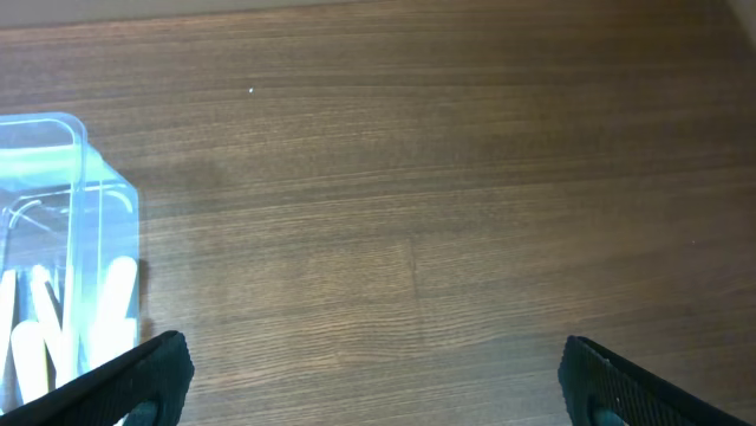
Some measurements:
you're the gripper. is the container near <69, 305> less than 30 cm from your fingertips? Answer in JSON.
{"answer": true}
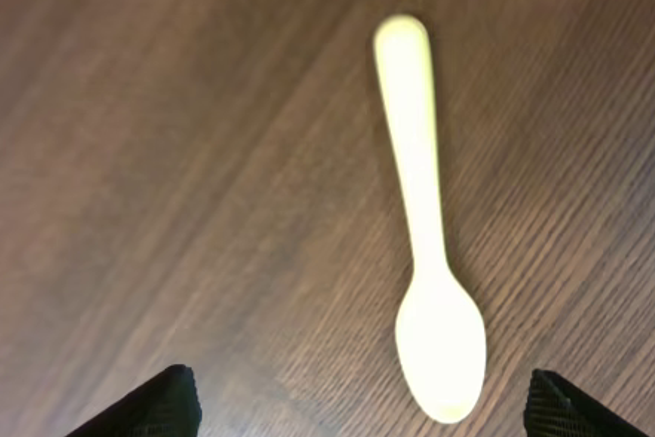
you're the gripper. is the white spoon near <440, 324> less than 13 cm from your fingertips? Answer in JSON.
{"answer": true}
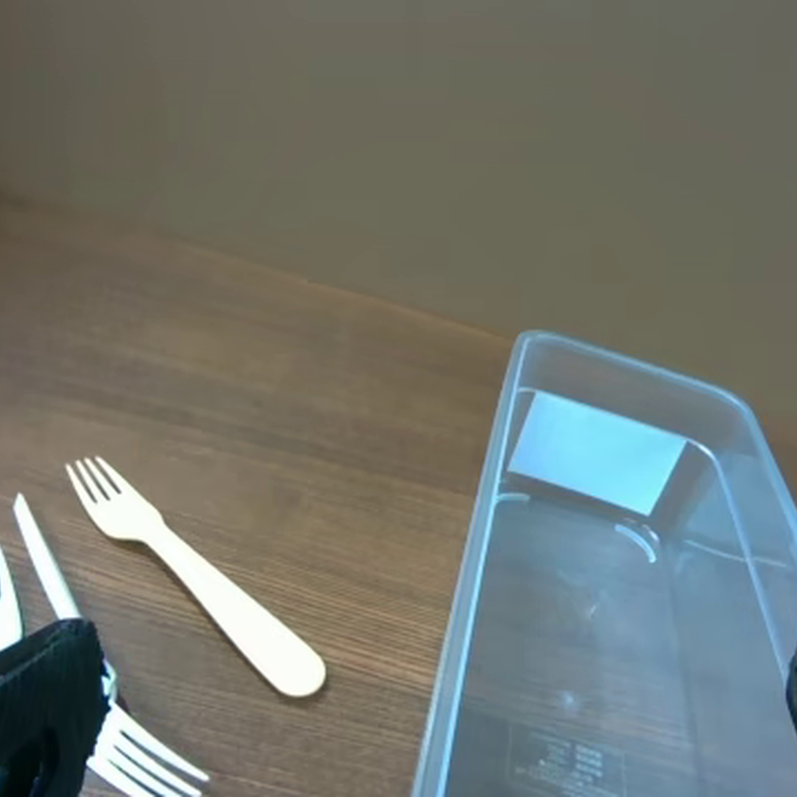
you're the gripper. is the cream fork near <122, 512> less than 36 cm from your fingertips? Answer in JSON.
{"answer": true}
